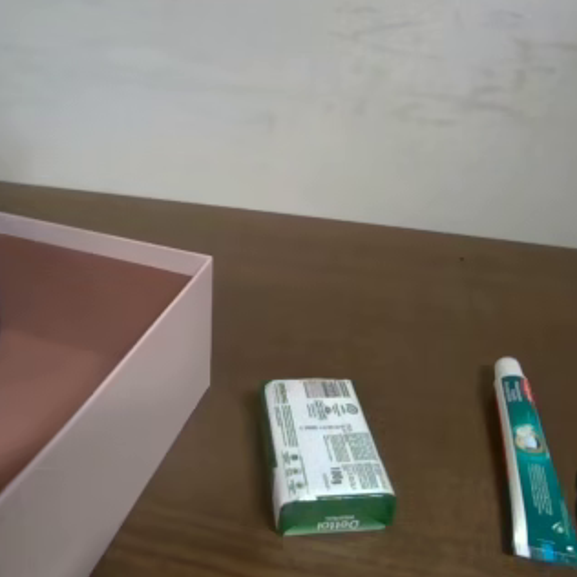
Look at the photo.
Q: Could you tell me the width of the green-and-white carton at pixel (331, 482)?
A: 5.4cm
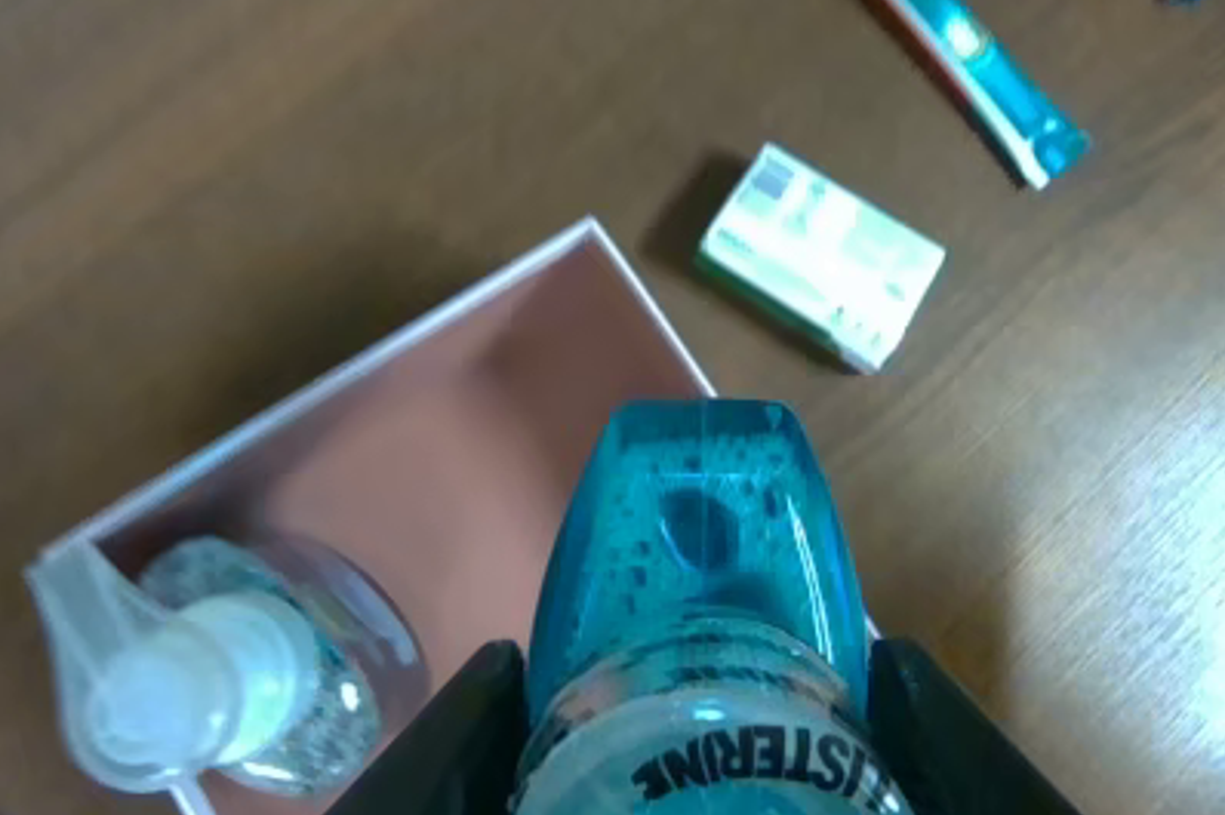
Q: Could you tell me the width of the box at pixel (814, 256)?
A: 5.7cm
